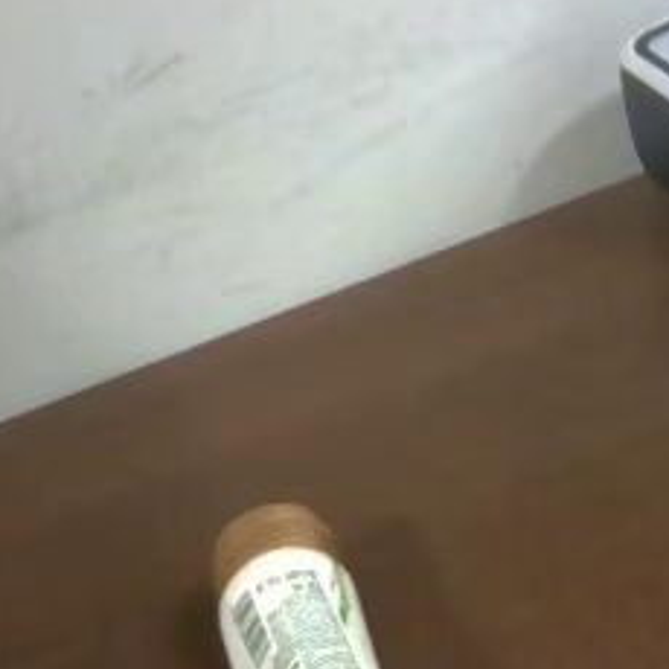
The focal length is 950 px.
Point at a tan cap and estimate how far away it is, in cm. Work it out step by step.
Location: (274, 525)
Opposite edges: (214, 557), (322, 522)
Size in the image = √((322 - 214)² + (557 - 522)²) = 114 px
Actual size ≈ 4.1 cm
Depth = focal length · actual size / size in the image = 950 · 4.1 / 114 = 34.2 cm
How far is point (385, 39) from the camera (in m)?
0.538
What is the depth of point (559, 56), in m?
0.543
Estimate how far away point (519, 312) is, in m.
0.497
